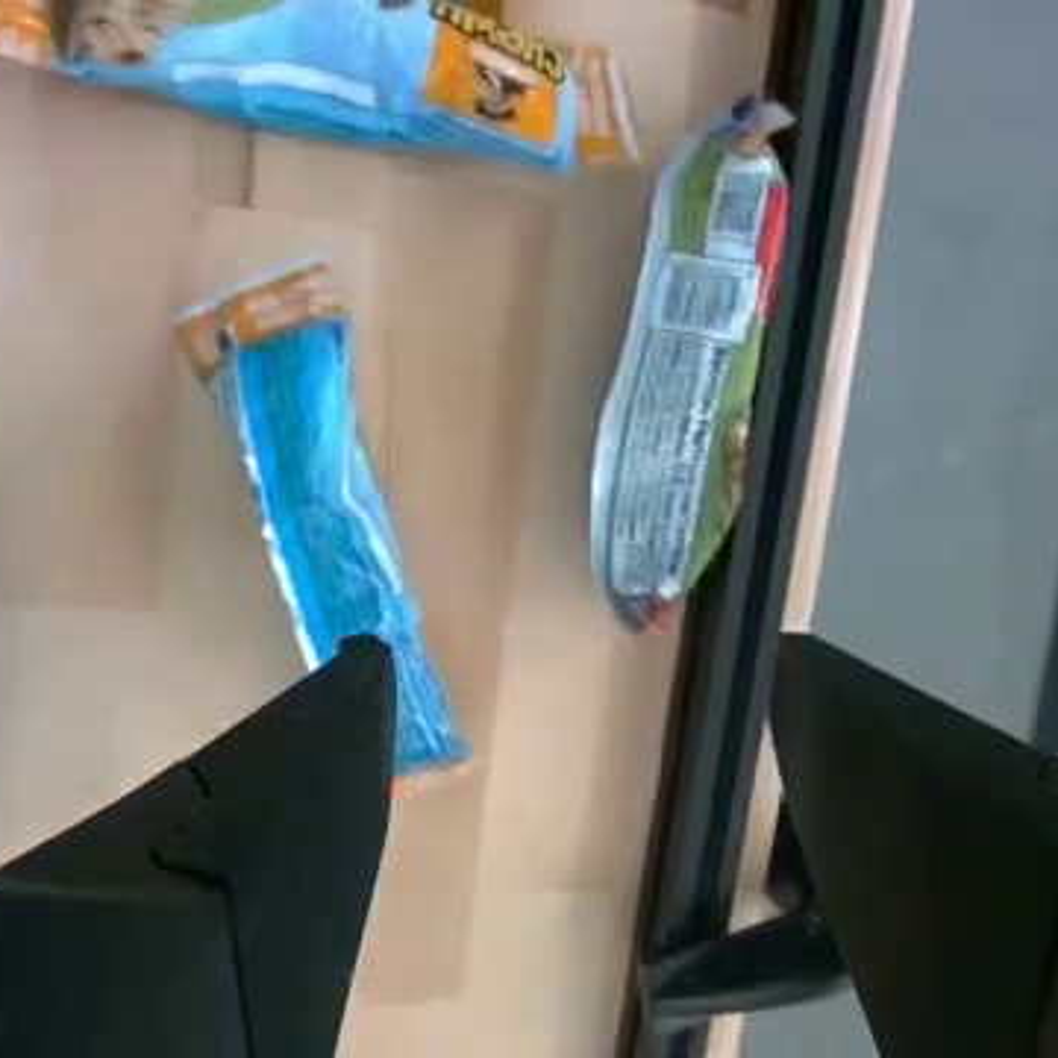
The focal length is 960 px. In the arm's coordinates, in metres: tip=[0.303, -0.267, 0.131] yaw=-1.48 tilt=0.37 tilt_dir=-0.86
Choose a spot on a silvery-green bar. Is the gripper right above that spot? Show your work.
Silvery-green bar: at (689, 371)
Going straight down, the gripper lands at: (397, 527)
Error right in the picture ≈ 0.073 m
Error up in the picture ≈ 0.038 m
Picture right, in the arm's axes = (cos(yaw), sin(yaw)) = (cos(-1.48), sin(-1.48)) = (0.091, -0.996)
Picture up, in the arm's axes = (-sin(yaw), cos(yaw)) = (0.996, 0.091)
Move = error right · picture right + error up · picture up = 0.073 · (0.091, -0.996) + 0.038 · (0.996, 0.091) = (0.044, -0.069) m
Target = tip + move = (0.303, -0.267) + (0.044, -0.069) = (0.347, -0.336) m
Distance to move = √(0.044² + (-0.069)²) = 0.082 m
Lined up (within 0.02 m)? 0.082 ≥ 0.02, so no
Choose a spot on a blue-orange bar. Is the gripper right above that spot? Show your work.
Blue-orange bar: at (315, 69)
Going straight down, the gripper lands at: (397, 527)
Error right in the picture ≈ -0.018 m
Error up in the picture ≈ 0.099 m
Picture right, in the arm's axes = (cos(yaw), sin(yaw)) = (cos(-1.48), sin(-1.48)) = (0.091, -0.996)
Picture up, in the arm's axes = (-sin(yaw), cos(yaw)) = (0.996, 0.091)
Move = error right · picture right + error up · picture up = -0.018 · (0.091, -0.996) + 0.099 · (0.996, 0.091) = (0.097, 0.027) m
Target = tip + move = (0.303, -0.267) + (0.097, 0.027) = (0.400, -0.240) m
Distance to move = √(0.097² + 0.027²) = 0.101 m
Lined up (within 0.02 m)? 0.101 ≥ 0.02, so no
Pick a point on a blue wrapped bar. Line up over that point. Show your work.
Blue wrapped bar: at (324, 504)
Going straight down, the gripper lands at: (397, 527)
Error right in the picture ≈ -0.018 m
Error up in the picture ≈ 0.008 m
Picture right, in the arm's axes = (cos(yaw), sin(yaw)) = (cos(-1.48), sin(-1.48)) = (0.091, -0.996)
Picture up, in the arm's axes = (-sin(yaw), cos(yaw)) = (0.996, 0.091)
Move = error right · picture right + error up · picture up = -0.018 · (0.091, -0.996) + 0.008 · (0.996, 0.091) = (0.006, 0.019) m
Target = tip + move = (0.303, -0.267) + (0.006, 0.019) = (0.309, -0.248) m
Distance to move = √(0.006² + 0.019²) = 0.01992 m
Already lined up (within 0.02 m)? 0.01992 < 0.02, so yes
